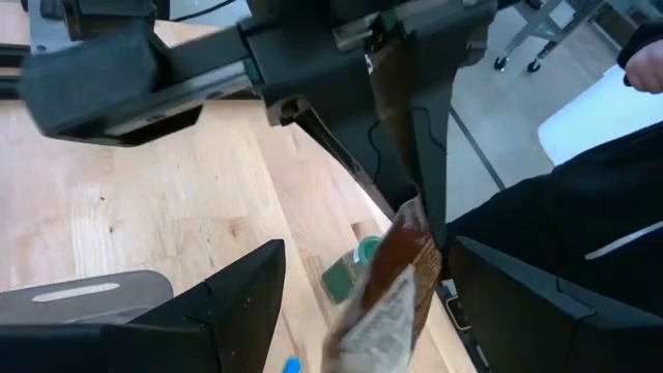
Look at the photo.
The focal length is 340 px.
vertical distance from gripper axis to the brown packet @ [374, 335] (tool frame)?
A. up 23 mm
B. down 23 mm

B.

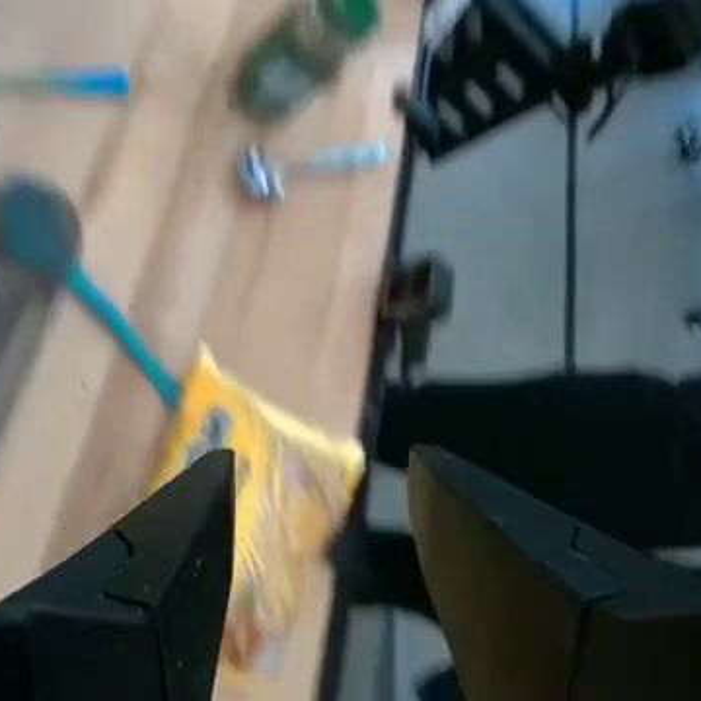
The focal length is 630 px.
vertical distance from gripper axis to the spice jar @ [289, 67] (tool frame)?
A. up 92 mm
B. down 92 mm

A.

